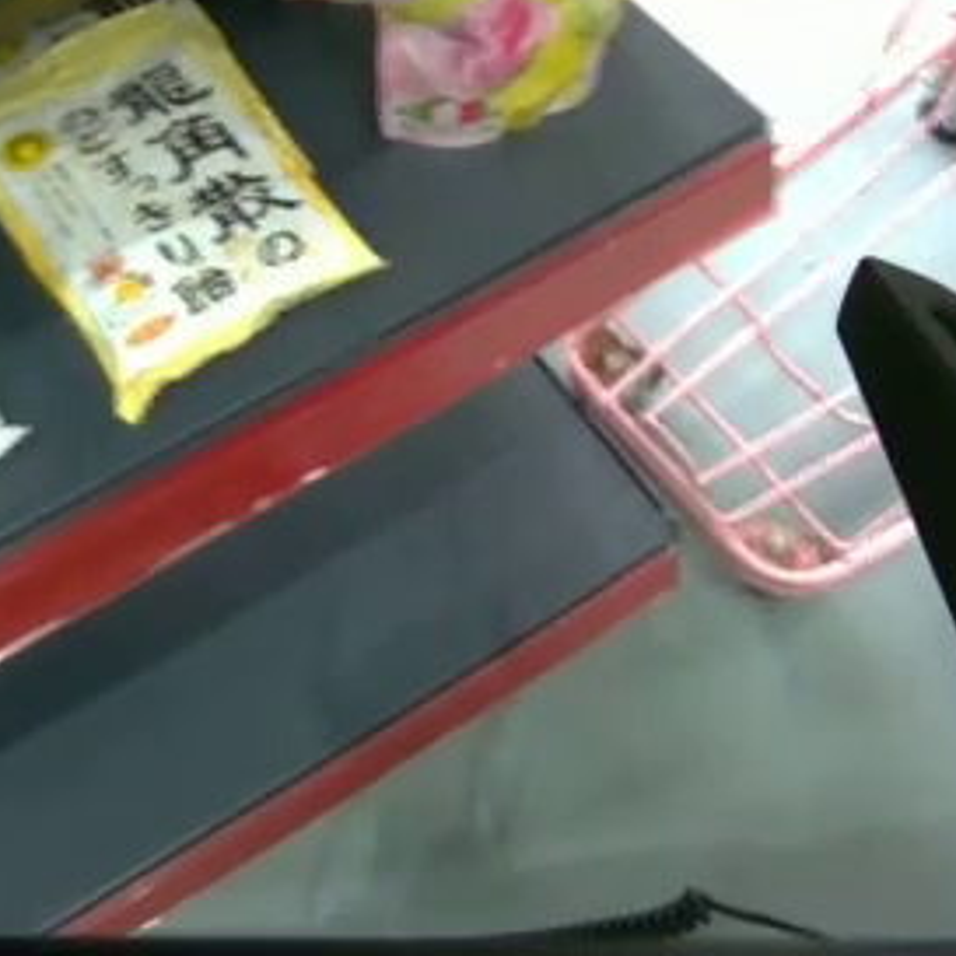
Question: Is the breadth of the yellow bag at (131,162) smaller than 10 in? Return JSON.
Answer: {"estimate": true}

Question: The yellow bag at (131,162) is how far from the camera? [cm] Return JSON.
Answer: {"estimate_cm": 52.3}

